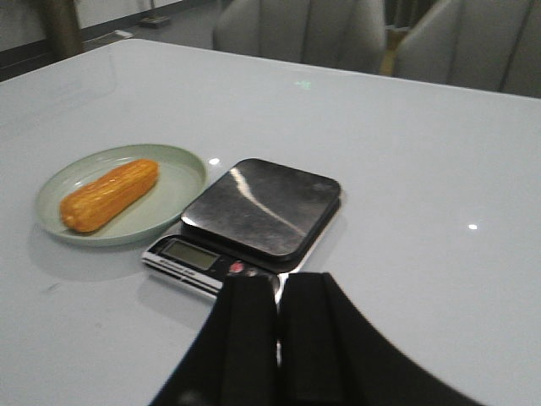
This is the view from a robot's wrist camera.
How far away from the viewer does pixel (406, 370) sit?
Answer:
About 7.3 cm.
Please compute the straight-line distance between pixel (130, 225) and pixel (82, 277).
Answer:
About 7.6 cm.
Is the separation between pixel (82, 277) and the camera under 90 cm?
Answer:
Yes.
